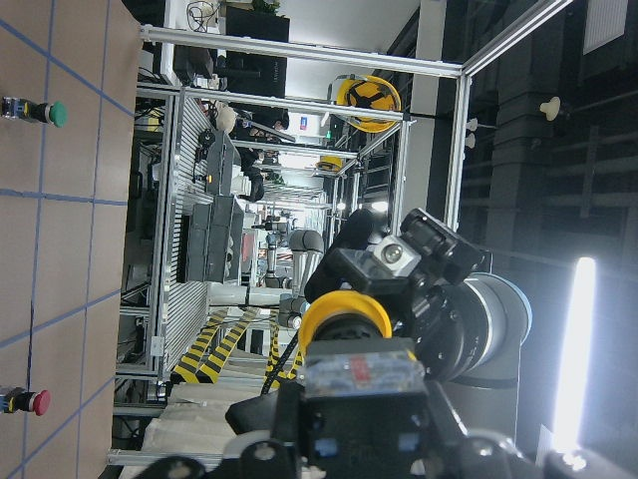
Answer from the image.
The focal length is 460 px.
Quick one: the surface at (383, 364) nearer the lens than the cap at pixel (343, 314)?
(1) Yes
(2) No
1
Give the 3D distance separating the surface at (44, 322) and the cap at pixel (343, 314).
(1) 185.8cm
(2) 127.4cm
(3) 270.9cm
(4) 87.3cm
4
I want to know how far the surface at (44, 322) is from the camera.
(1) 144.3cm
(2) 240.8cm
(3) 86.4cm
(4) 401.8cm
3
